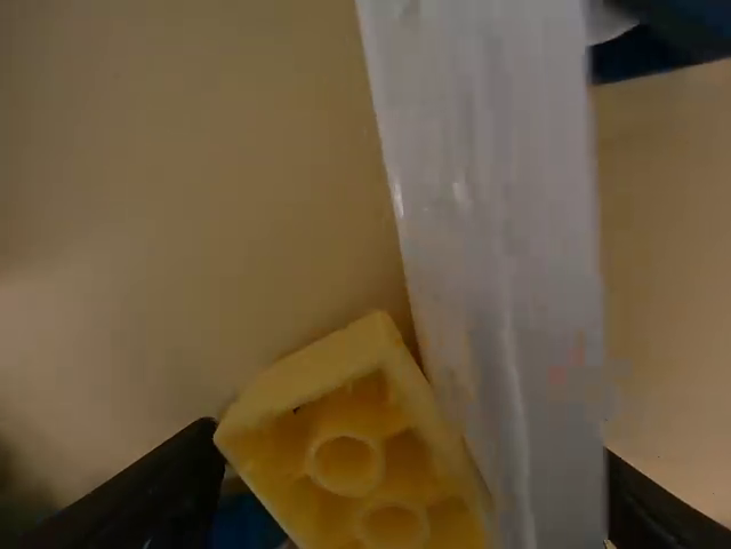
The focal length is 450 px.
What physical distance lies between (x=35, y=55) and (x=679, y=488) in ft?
0.520

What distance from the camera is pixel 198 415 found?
0.099 m

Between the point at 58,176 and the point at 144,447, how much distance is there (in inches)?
2.41

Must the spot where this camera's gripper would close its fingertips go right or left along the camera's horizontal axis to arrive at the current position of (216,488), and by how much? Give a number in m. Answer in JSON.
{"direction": "left", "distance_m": 0.033}

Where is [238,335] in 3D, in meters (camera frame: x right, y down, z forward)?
(-0.029, 0.012, 0.093)

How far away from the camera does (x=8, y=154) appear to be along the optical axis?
0.084 metres

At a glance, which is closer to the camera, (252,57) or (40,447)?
(252,57)

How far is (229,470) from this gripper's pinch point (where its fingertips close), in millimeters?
34

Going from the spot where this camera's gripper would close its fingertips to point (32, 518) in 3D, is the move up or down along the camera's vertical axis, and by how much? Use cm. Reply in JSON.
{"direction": "down", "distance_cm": 2.4}

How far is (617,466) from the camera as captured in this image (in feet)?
0.225

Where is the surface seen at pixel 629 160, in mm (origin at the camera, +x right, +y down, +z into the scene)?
(47, -22, 82)

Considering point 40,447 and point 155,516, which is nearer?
point 155,516

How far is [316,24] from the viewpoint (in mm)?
76

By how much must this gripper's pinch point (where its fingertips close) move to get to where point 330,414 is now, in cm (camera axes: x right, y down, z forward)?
(-0.8, -1.2, -2.2)

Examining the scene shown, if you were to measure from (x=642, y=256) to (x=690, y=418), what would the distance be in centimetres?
4.0

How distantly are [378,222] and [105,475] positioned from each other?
88 mm

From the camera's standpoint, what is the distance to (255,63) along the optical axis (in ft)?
0.255

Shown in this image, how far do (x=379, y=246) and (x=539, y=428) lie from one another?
43 millimetres

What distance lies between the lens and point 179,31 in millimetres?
77

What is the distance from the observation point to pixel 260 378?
9.3 cm

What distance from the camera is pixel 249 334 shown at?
0.305ft

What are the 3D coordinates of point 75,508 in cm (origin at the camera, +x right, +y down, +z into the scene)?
(-4.0, 3.0, 5.9)

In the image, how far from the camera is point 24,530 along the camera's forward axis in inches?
4.29
